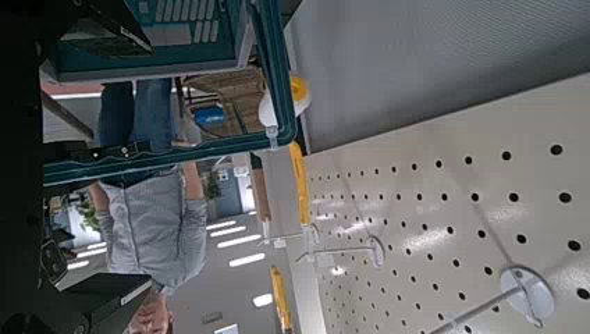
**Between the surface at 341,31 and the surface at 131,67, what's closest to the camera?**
surface at 131,67

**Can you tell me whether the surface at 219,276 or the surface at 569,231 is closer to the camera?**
surface at 569,231

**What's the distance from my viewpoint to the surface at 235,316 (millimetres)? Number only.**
3241

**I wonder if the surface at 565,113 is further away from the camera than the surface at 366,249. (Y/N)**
N

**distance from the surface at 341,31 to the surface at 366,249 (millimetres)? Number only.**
288

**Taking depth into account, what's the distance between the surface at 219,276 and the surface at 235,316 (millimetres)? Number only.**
467

